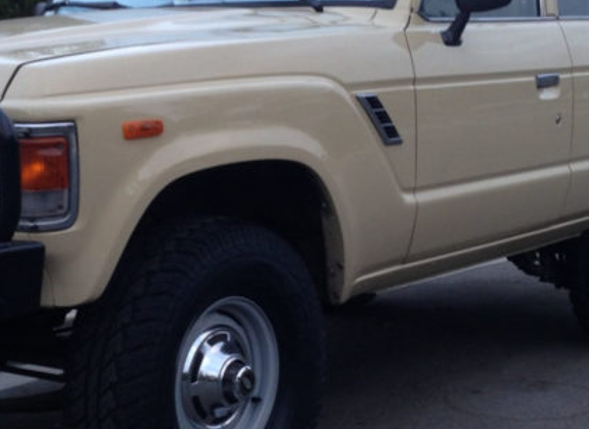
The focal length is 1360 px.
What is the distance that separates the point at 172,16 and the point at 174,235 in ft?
3.59

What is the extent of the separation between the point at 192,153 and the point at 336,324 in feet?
11.1

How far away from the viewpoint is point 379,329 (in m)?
6.90

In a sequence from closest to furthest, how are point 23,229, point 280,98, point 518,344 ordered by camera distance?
point 23,229
point 280,98
point 518,344

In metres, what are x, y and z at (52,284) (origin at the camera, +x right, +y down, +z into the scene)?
(-0.62, 0.18, 3.46)

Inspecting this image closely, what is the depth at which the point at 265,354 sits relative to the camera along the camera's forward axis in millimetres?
4216

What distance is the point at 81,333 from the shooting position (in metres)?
3.72

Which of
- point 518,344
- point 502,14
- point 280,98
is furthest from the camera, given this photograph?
point 518,344

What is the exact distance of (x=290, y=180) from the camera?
4.35 m

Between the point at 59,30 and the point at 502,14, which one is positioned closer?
the point at 59,30

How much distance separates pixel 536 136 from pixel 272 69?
5.12 ft

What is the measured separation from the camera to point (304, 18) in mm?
4577

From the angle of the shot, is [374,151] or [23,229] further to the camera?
[374,151]

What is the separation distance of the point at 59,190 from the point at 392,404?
246 cm

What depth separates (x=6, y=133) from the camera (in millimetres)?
3265

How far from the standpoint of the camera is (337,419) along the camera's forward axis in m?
5.30

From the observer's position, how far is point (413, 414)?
5377mm

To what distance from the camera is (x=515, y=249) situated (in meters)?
5.49

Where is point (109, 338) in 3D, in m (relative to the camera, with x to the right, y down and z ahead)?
(-0.50, 0.34, 3.66)

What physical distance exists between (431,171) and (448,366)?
5.41 ft

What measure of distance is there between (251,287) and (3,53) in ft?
3.29

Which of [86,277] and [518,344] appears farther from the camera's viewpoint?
[518,344]

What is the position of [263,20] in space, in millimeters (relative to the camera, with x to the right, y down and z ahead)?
(-102, -644, 4506)
